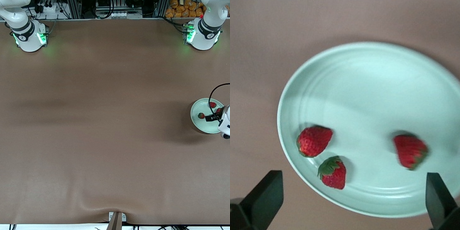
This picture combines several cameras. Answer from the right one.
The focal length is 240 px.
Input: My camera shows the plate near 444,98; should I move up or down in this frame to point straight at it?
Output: Up
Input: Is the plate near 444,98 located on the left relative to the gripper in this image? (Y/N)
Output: N
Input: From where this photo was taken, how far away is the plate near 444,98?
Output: 22.4 cm
